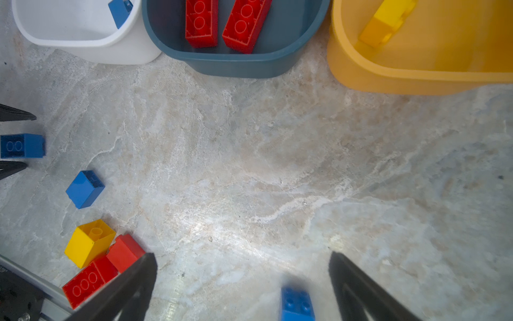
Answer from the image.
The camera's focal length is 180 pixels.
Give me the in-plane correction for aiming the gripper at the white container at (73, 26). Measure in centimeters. 22.9 centimeters to the left and 13.2 centimeters up in the gripper's frame.
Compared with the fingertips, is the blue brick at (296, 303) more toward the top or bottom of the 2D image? The blue brick at (296, 303) is closer to the bottom edge than the fingertips.
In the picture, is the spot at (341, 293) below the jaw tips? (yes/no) Yes.
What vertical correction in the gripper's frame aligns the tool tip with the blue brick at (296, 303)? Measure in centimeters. For the arm to point straight at the blue brick at (296, 303), its up/down shift in the gripper's frame is 12.0 centimeters down.
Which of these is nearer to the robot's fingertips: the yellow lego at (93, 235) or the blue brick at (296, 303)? The blue brick is closer.
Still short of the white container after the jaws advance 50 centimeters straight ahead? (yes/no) No.
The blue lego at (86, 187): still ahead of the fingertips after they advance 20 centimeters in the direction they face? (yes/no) No.
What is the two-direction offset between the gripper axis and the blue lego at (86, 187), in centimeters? The in-plane displacement from the gripper axis to the blue lego at (86, 187) amounts to 20.7 centimeters to the left and 5.0 centimeters down.
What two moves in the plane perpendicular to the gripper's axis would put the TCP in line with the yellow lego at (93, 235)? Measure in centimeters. The sideways and vertical offset from the gripper's axis to the yellow lego at (93, 235) is 18.7 centimeters to the left and 9.4 centimeters down.
